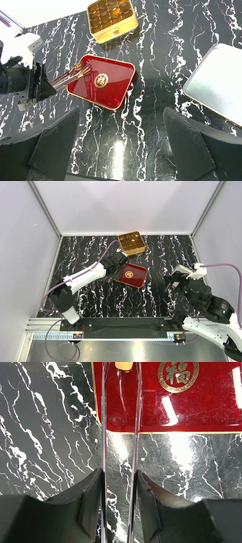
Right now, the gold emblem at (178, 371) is 0.170 m from the gripper tips.
